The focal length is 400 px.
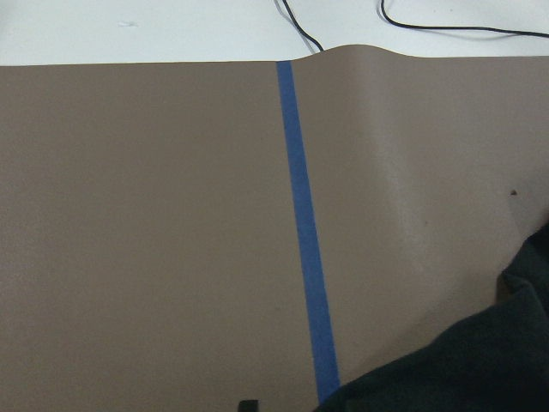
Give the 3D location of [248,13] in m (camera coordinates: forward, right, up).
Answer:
(0.479, -0.032, 0.234)

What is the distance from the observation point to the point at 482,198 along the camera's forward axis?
22.3cm

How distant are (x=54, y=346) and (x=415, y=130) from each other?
8.91 inches

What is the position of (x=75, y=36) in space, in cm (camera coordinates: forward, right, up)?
(44.2, -22.1, 19.1)

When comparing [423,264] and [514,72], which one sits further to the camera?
[514,72]

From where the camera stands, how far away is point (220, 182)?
22.3 centimetres

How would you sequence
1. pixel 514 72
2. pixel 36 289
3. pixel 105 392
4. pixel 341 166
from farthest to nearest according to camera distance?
1. pixel 514 72
2. pixel 341 166
3. pixel 36 289
4. pixel 105 392

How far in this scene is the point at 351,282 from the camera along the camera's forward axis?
0.194m

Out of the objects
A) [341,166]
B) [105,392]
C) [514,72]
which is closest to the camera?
[105,392]

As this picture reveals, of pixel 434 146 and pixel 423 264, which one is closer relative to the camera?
pixel 423 264

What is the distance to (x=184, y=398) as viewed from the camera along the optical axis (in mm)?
165

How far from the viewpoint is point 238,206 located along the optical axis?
21.5 centimetres

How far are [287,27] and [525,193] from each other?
34.1 cm

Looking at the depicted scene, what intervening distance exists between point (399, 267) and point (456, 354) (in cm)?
4.6

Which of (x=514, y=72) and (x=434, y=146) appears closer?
(x=434, y=146)

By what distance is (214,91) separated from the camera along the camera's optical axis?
26.0cm

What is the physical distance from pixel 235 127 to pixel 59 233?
0.114 meters

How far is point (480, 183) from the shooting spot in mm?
228

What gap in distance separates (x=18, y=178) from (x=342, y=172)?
0.180 meters

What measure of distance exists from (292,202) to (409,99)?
113 millimetres

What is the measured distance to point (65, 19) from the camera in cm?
45.7

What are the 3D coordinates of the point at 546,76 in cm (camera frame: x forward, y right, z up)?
(27.9, 19.2, 9.3)

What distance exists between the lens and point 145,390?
0.167m
